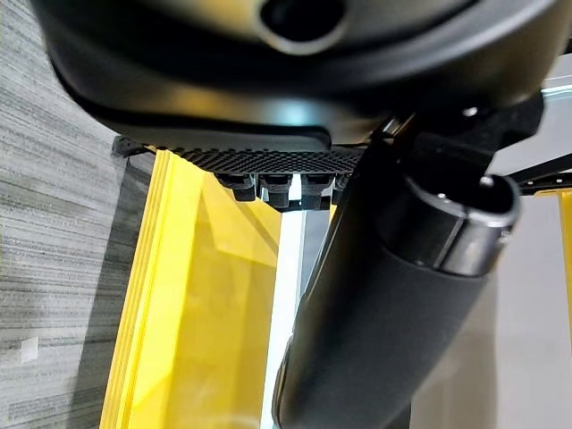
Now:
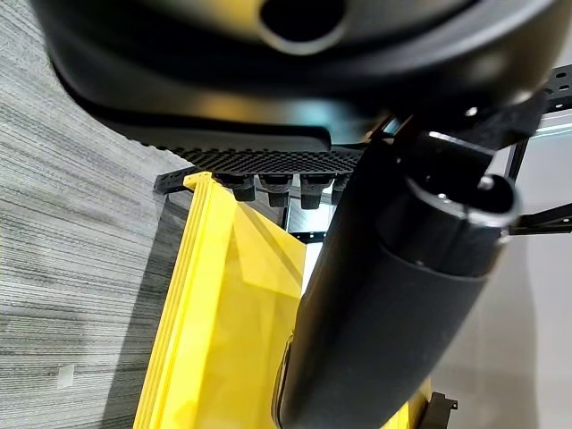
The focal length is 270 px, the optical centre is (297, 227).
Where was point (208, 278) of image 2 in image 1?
[177, 246]
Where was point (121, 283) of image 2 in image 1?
[82, 253]
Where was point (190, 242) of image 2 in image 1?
[156, 208]
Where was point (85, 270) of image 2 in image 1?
[40, 239]
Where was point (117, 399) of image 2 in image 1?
[89, 370]
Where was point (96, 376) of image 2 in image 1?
[64, 349]
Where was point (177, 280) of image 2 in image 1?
[142, 251]
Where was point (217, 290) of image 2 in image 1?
[188, 258]
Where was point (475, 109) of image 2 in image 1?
on the gripper
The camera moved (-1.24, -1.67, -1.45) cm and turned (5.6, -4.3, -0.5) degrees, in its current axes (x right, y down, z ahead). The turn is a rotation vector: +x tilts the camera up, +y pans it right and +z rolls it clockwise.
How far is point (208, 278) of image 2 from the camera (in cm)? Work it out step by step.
In image 1: (177, 246)
Lens distortion: small
Without the rotation = (177, 246) rotated by (-5.6, 4.3, 0.5) degrees = (199, 271)
Shift in x = 199 - 208 = -9 px, too small to triangulate
Depth ≈ 55.2 cm
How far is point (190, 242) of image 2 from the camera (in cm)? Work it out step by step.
In image 1: (156, 208)
Lens distortion: small
Without the rotation = (156, 208) rotated by (-5.6, 4.3, 0.5) degrees = (181, 234)
Shift in x = 181 - 190 = -9 px, too small to triangulate
Depth ≈ 53.9 cm
